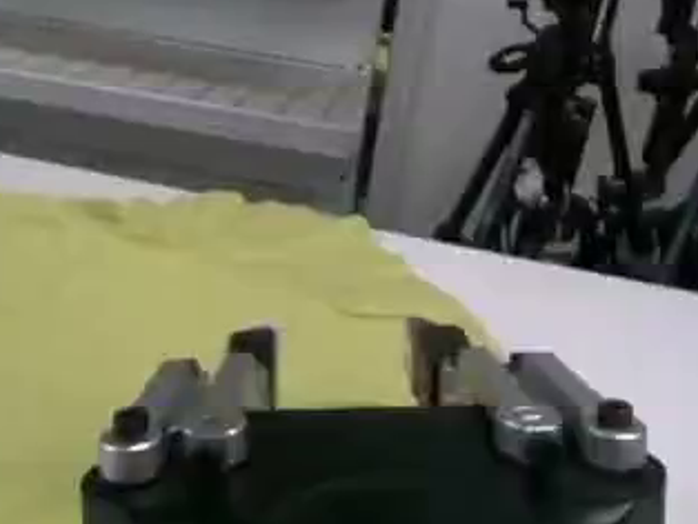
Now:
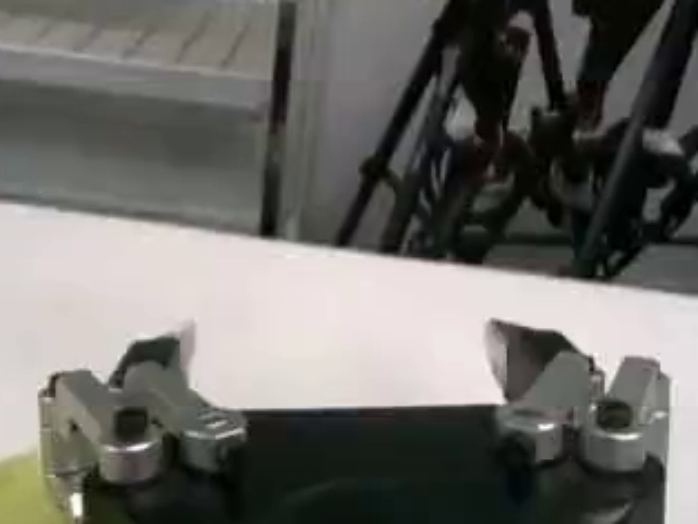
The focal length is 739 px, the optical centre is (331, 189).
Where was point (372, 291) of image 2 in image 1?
[435, 262]
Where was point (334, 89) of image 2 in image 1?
[415, 159]
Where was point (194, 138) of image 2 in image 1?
[284, 193]
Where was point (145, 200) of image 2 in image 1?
hidden
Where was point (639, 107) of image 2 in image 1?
out of view
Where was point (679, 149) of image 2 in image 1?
out of view
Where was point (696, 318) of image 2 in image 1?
out of view
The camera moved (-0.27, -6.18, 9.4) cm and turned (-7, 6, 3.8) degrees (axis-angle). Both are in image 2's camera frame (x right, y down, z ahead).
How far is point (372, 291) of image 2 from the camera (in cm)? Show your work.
Match in image 1: (435, 262)
Lens distortion: small
Corrected for the turn = (435, 262) rotated by (7, -6, -3.8) degrees = (358, 167)
Shift in y = 167 - 291 = -124 px
Pixels from centre = 167 - 189 = -22 px
Depth = (focal length * move down - pixels from centre * move ahead) / shift = (739 * (-6.18) - (-22) * 9.4) / (-124) = (-4567.02 - (-206.8)) / (-124) = -4360.22 / (-124) = 35.2 cm
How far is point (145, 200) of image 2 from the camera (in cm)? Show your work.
Match in image 1: hidden, so can't triangulate
Depth by eye ≈ 127.2 cm
